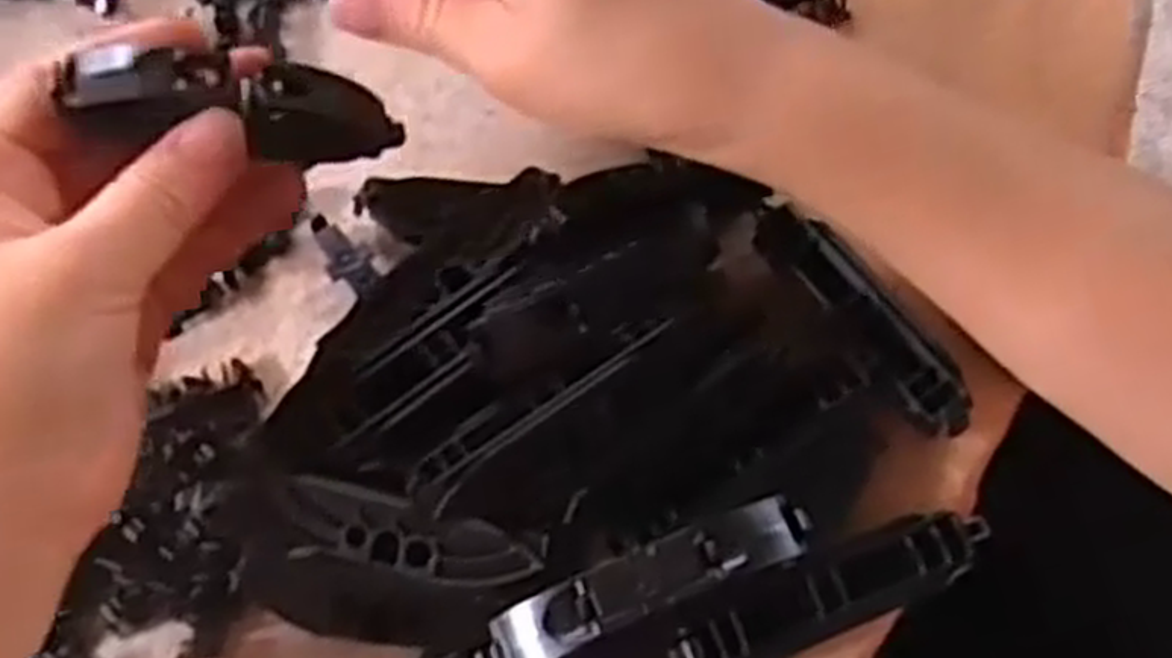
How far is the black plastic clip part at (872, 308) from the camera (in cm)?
32.5
